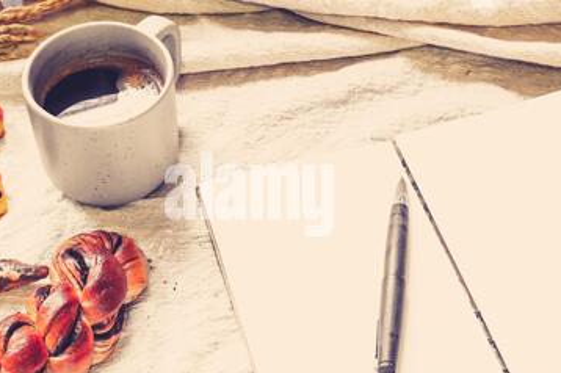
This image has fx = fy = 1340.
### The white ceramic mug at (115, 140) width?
approx. 0.084 m

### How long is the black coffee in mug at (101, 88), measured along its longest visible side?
approx. 0.070 m

